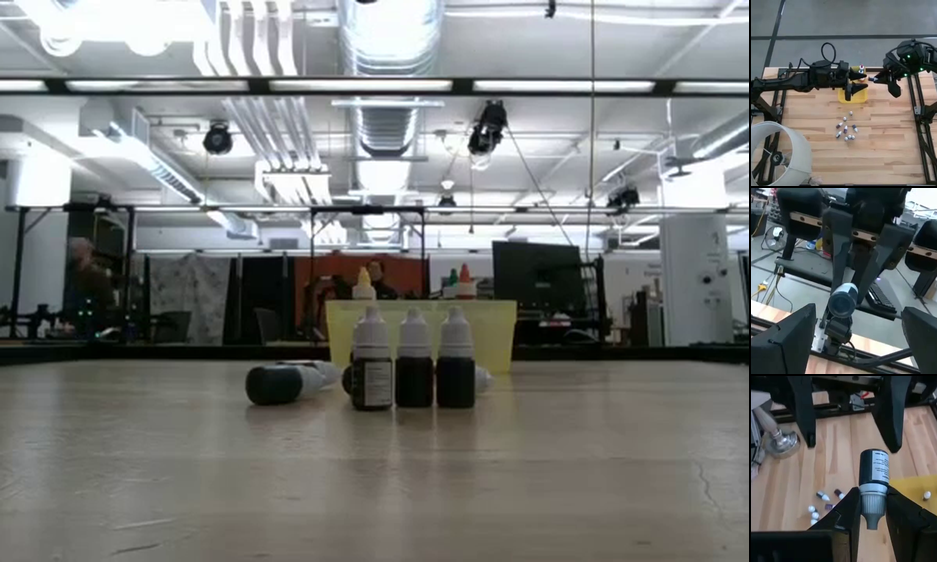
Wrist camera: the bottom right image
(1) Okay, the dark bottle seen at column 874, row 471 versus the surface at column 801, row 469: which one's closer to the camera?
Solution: The dark bottle seen at column 874, row 471 is in front.
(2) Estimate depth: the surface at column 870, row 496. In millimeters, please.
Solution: Approximately 93 millimeters.
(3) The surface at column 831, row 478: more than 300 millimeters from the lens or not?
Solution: Yes
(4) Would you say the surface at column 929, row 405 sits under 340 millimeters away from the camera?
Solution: No
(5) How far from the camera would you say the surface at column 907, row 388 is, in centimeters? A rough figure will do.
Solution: I'd estimate 13 centimeters.
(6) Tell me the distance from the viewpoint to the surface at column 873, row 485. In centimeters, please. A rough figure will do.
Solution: The surface at column 873, row 485 sits about 9 centimeters away.
